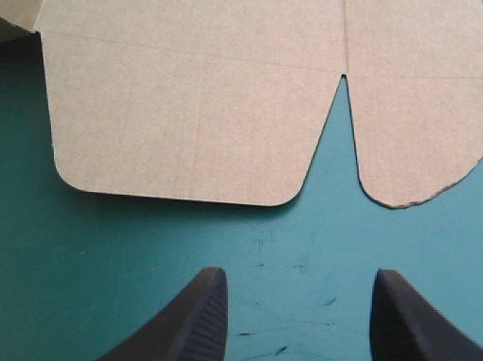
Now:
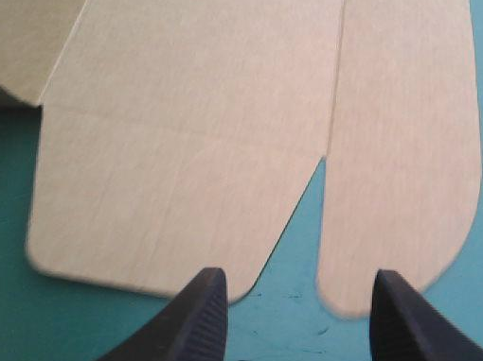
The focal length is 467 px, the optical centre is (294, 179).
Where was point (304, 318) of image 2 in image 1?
[310, 288]
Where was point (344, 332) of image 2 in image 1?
[353, 302]
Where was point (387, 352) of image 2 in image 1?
on the gripper
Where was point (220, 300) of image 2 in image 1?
on the gripper
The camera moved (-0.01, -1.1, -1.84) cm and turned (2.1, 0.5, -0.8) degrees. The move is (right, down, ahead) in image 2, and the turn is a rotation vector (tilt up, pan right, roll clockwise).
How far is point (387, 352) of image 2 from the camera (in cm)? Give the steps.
Match in image 1: it moves with the camera, so can't triangulate
Depth by eye ≈ 10.4 cm
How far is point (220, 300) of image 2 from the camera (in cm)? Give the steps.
Match in image 1: it moves with the camera, so can't triangulate
Depth by eye ≈ 10.9 cm
